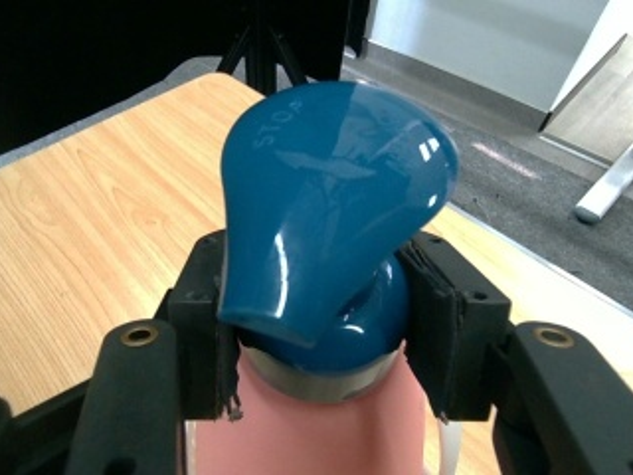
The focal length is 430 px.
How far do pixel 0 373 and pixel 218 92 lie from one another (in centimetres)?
36.2

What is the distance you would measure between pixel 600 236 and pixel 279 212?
4.370 feet

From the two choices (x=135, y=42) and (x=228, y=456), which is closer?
(x=228, y=456)

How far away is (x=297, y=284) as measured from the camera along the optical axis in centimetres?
6.0

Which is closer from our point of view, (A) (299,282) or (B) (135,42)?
(A) (299,282)

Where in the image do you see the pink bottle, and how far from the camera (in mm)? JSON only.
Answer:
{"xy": [307, 424], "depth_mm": 85}

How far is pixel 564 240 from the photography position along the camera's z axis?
1.157 meters

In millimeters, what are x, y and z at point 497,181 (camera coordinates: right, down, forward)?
(522, -164, 1294)

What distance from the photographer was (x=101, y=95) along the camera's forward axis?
126.0 centimetres

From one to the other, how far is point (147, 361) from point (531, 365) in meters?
0.056

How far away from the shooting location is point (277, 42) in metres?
1.354

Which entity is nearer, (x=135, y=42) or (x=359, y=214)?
(x=359, y=214)

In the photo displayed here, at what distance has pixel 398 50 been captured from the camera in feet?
5.538

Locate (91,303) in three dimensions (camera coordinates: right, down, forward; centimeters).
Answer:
(-16.9, 5.0, 30.8)

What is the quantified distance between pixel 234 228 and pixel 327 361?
0.100ft

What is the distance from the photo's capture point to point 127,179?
0.396 m

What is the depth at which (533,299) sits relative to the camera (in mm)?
338

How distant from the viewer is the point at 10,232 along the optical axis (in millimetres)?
346
